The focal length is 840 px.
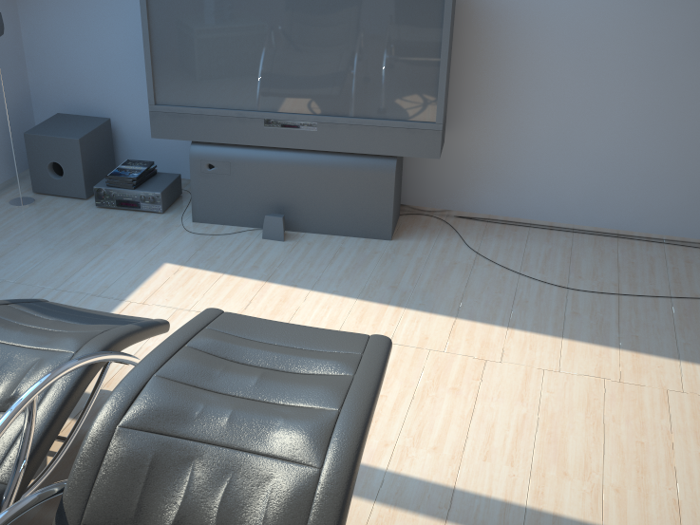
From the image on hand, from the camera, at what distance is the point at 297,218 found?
4.94 m

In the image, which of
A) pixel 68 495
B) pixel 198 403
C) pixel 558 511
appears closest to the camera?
pixel 68 495

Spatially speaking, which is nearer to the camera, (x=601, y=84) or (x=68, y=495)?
(x=68, y=495)

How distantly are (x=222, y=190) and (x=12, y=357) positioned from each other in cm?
238

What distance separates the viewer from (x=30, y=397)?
2261 millimetres

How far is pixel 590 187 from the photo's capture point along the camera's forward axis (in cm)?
495

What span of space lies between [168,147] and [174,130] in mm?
704

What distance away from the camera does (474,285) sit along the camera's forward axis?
173 inches

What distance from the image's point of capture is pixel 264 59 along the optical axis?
4627 millimetres

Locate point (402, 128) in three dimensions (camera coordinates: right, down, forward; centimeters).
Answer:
(28, -73, 464)

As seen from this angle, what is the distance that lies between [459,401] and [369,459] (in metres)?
0.54

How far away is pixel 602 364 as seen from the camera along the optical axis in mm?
3747

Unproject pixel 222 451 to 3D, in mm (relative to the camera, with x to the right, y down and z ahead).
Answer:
(-322, 479, 2104)

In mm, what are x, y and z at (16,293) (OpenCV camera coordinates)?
(-1690, 158, 4185)

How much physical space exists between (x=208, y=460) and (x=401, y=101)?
292 centimetres

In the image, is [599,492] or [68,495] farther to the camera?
[599,492]

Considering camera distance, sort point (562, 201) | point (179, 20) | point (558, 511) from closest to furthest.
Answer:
1. point (558, 511)
2. point (179, 20)
3. point (562, 201)

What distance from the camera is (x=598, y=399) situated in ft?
11.5

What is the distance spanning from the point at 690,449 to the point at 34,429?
2.36 m

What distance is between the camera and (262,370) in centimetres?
238

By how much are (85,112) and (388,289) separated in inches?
103

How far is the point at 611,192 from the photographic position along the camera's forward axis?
4.93 m

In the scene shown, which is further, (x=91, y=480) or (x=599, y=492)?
(x=599, y=492)
